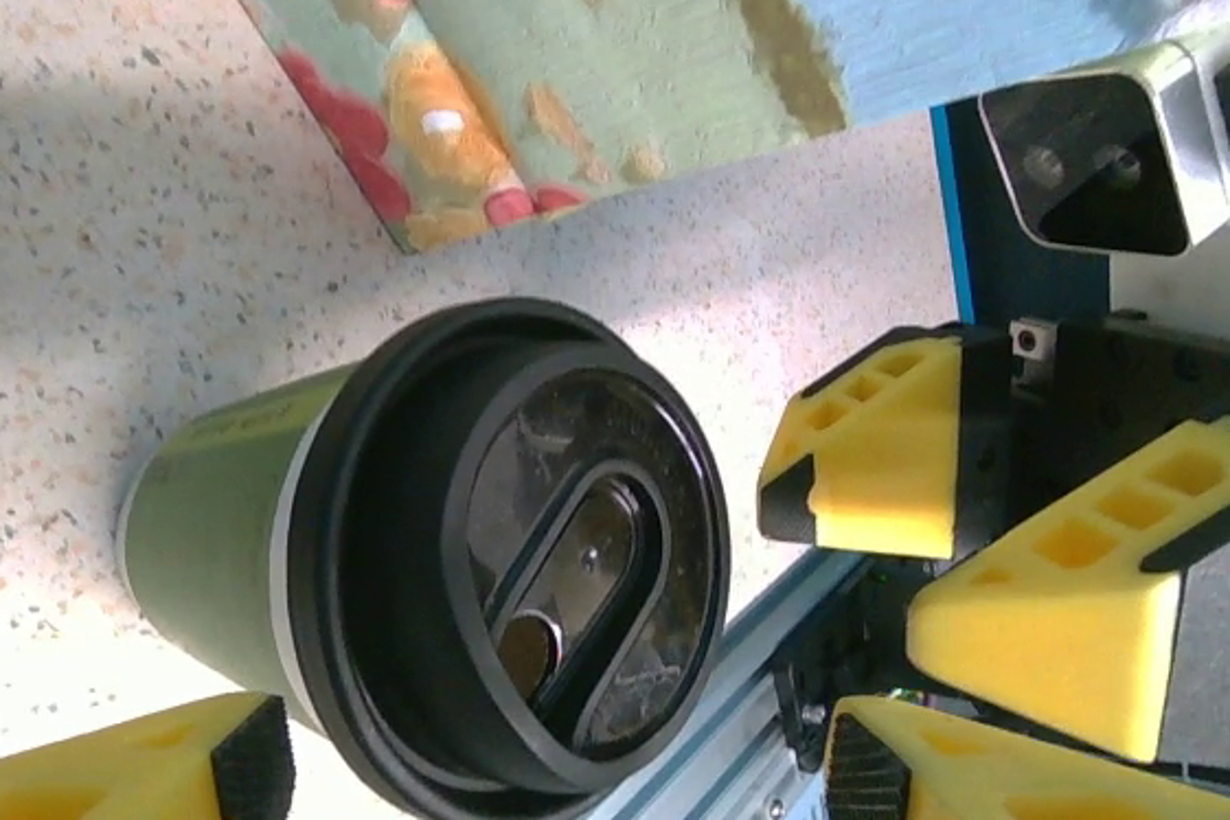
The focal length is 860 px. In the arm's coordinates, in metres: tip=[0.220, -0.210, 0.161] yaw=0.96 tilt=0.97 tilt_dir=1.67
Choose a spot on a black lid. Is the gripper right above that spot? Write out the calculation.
Black lid: pixel (525, 584)
Spot straight below the gripper: (343, 684)
Error right in the picture ≈ 0.024 m
Error up in the picture ≈ 0.013 m
Picture right, in the arm's axes = (cos(yaw), sin(yaw)) = (cos(0.96), sin(0.96)) = (0.574, 0.819)
Picture up, in the arm's axes = (-sin(yaw), cos(yaw)) = (-0.819, 0.574)
Move = error right × picture right + error up × picture up = 0.024 × (0.574, 0.819) + 0.013 × (-0.819, 0.574) = (0.003, 0.027) m
Goal = tip + move = (0.220, -0.210) + (0.003, 0.027) = (0.223, -0.183) m
Distance to move = √(0.003² + 0.027²) = 0.027 m
Lined up (within 0.02 m)? 0.027 ≥ 0.02, so no
